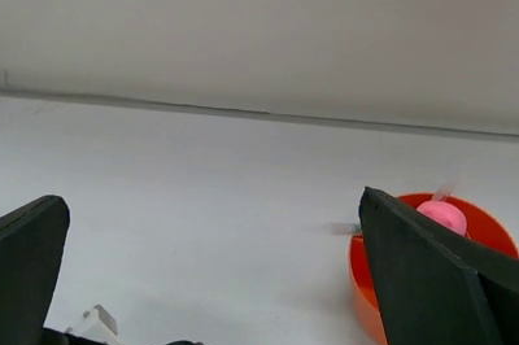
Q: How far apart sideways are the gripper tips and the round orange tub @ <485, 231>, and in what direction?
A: right 24.5 cm
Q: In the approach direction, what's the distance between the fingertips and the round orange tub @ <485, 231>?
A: 15.6 cm
